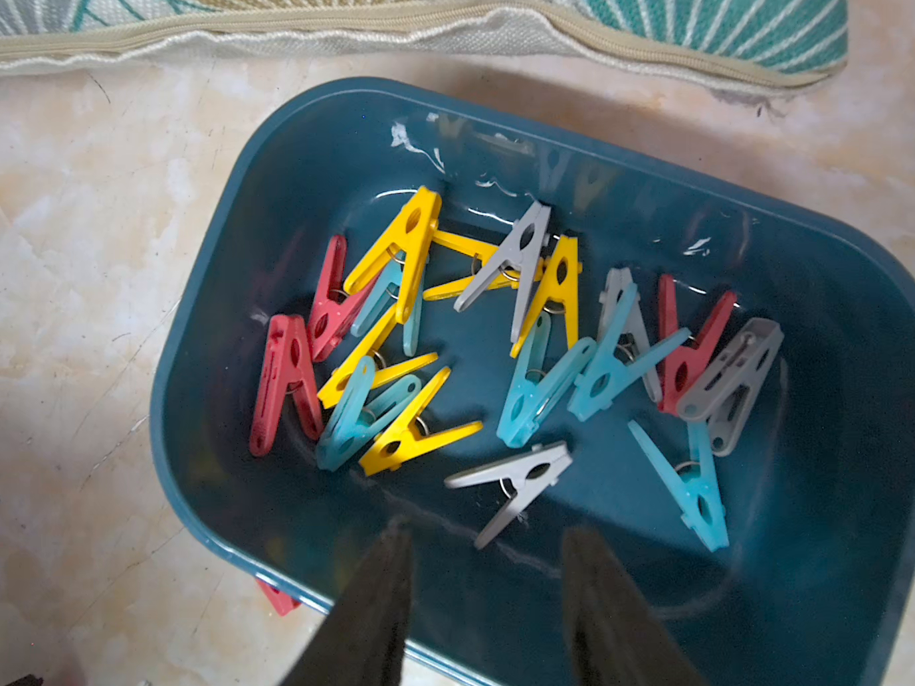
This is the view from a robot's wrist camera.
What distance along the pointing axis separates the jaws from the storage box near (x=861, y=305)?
0.076 m

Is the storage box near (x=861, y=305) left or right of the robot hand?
Right

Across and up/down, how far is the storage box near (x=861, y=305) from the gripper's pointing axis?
Right by 0.129 m, up by 0.021 m

